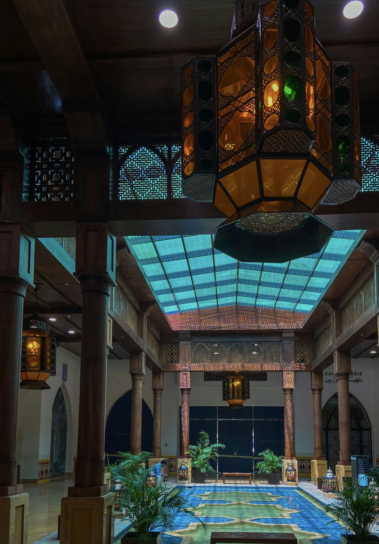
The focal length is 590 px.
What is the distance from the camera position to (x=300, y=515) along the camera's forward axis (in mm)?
12203

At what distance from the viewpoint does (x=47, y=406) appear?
2011 cm

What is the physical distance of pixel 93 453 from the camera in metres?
6.18

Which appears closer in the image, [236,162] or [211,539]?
[236,162]

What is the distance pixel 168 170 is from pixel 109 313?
5052mm

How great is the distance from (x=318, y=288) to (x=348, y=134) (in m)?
13.1

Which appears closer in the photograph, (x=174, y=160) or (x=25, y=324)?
(x=174, y=160)

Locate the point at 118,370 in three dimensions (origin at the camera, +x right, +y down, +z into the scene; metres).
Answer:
(-2.96, 4.10, 24.62)

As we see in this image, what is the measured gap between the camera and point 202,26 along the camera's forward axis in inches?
215

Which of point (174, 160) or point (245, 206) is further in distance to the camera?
point (174, 160)

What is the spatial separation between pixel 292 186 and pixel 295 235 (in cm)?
62

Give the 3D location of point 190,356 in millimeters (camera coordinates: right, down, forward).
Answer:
(19, 2845, 19938)

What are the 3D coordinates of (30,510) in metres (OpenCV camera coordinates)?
(-3.42, 5.12, 12.71)

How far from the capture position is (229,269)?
1627 centimetres

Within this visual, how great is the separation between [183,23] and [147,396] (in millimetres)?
20494

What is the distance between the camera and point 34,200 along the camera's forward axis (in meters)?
6.97

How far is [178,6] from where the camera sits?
5188 mm

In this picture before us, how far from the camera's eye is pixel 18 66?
599 centimetres

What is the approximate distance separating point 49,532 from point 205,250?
7.07 metres

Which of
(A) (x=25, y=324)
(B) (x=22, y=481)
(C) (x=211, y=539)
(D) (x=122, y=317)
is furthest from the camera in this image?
(B) (x=22, y=481)

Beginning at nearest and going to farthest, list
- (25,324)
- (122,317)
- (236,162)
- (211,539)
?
(236,162) → (211,539) → (25,324) → (122,317)

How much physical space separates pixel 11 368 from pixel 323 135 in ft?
14.4

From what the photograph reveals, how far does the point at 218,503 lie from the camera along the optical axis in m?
14.0
